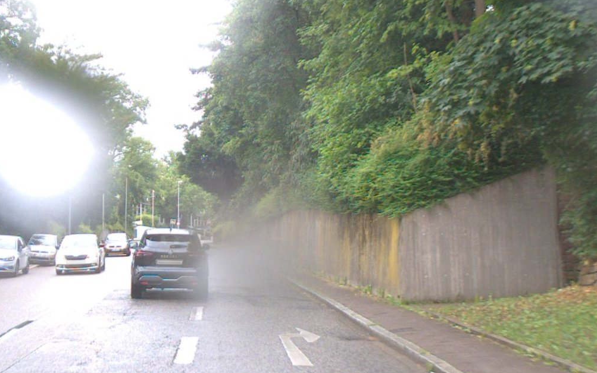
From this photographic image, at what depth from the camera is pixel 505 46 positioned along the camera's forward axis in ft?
51.2

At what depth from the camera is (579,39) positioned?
48.8ft

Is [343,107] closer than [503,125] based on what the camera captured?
No

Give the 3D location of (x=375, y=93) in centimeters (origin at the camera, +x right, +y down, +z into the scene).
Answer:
(183, -213, 2344)

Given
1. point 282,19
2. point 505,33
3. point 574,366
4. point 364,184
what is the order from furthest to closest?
point 282,19, point 364,184, point 505,33, point 574,366

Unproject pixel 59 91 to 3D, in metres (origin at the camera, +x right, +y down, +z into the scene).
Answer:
(-18.28, -6.97, 72.74)

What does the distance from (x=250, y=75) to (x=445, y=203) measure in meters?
19.5

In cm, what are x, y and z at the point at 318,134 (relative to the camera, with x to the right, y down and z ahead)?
(55, -140, 2773)

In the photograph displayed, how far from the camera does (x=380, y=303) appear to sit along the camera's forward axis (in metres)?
19.8

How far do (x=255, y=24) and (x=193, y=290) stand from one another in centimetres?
1996

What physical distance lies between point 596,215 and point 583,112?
2799mm

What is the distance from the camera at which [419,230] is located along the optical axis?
19.9m

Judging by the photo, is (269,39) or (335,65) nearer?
(335,65)

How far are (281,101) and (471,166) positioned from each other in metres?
21.9

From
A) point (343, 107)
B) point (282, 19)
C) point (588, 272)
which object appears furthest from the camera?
point (282, 19)

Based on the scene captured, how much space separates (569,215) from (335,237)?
13.9m

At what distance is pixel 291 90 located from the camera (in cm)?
3807

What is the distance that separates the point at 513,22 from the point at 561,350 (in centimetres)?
609

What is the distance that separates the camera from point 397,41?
987 inches

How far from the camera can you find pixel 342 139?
76.9 ft

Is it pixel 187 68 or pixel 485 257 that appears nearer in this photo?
pixel 485 257

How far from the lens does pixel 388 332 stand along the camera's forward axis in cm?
1450

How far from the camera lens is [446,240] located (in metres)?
19.8
